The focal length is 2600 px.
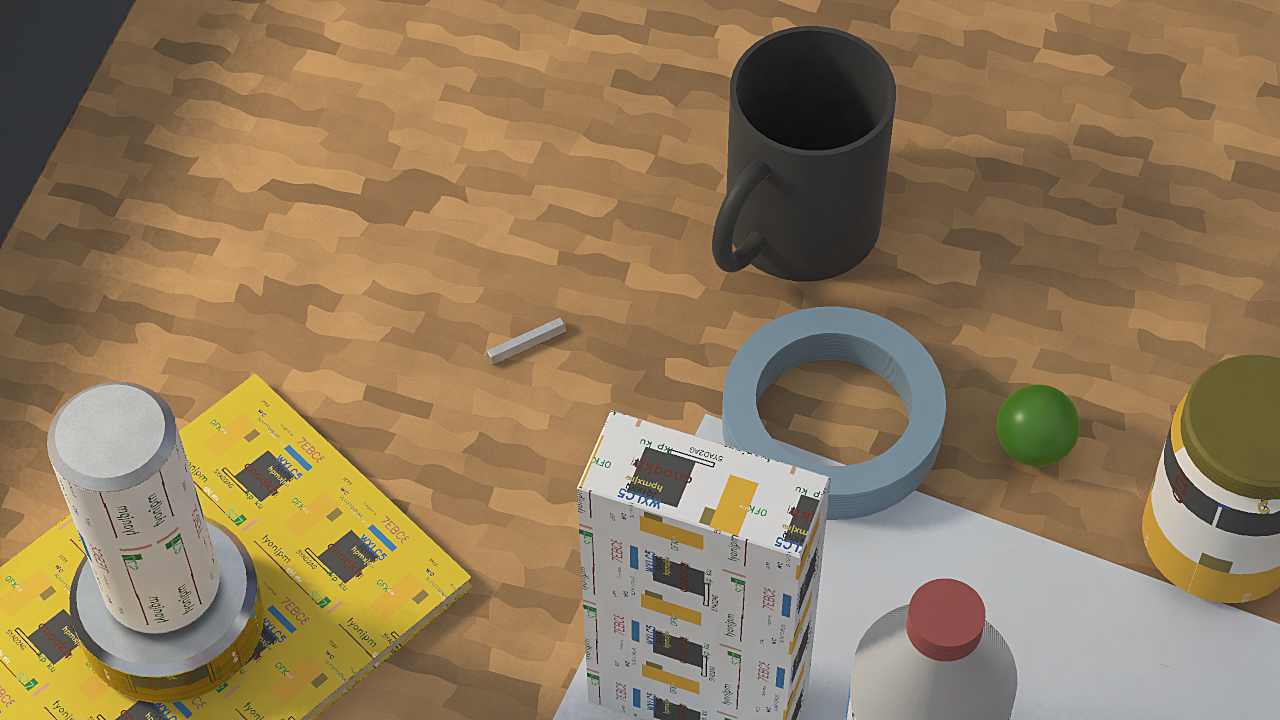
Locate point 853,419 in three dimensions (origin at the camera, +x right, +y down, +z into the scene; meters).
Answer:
(0.105, 0.029, 1.279)

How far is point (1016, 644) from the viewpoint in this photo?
3.965ft

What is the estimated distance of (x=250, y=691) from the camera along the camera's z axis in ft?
3.90

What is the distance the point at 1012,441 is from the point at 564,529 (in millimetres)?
218

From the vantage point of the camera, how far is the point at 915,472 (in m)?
1.24

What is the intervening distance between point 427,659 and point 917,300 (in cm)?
31.3

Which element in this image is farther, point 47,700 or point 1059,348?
point 1059,348

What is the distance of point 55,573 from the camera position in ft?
4.01

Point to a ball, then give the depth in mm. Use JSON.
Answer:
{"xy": [1038, 425], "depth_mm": 1233}

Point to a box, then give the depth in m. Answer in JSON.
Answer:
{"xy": [697, 576], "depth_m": 1.056}

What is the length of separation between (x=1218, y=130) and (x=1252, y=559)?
291 mm

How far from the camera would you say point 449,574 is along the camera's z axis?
122.2 cm

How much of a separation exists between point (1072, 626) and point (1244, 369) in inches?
5.82

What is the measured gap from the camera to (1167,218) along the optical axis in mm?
1344

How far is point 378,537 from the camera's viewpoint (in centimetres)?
123.3

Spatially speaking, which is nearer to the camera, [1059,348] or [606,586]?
[606,586]

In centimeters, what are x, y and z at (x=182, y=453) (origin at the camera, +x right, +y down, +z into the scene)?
(-19.1, 3.9, 108.5)

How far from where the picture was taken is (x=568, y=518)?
125.0cm

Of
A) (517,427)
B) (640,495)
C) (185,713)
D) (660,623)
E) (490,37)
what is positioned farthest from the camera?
(490,37)
